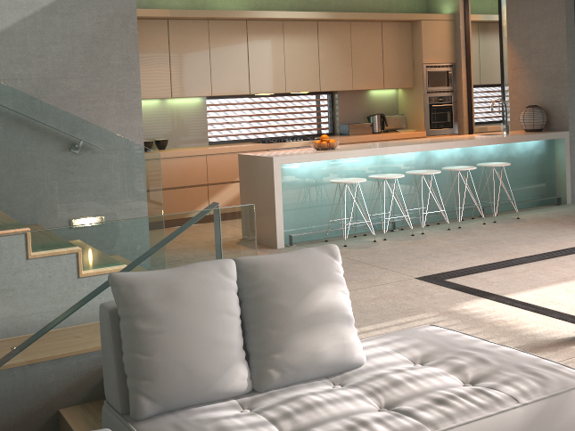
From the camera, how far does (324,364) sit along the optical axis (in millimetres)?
3078

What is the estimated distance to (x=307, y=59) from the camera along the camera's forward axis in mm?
10275

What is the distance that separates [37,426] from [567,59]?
8022mm

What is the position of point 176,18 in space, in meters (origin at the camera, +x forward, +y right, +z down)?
(9.28, -1.34, -2.36)

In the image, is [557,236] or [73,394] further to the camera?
[557,236]

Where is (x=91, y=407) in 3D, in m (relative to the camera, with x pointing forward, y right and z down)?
(3.46, -0.83, 0.80)

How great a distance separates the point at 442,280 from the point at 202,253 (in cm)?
300

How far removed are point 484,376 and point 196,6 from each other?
781 cm

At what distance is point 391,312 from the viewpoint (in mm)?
5377

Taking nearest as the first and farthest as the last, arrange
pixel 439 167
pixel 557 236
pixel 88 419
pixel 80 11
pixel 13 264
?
pixel 13 264
pixel 88 419
pixel 80 11
pixel 557 236
pixel 439 167

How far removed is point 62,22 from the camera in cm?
653

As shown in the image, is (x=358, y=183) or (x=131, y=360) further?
(x=358, y=183)

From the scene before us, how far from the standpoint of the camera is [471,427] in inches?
104

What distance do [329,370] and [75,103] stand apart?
435cm

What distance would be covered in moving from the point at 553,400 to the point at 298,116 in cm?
838

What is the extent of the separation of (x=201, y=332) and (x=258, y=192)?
5.19m

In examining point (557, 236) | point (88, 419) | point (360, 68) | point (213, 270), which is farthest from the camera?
point (360, 68)

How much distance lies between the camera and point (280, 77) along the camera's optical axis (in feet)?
33.2

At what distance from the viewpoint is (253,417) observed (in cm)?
277

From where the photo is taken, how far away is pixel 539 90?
389 inches

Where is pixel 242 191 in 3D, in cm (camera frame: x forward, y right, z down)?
(832, -47, -26)

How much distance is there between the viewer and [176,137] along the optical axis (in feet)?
32.6

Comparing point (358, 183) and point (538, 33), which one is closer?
point (358, 183)
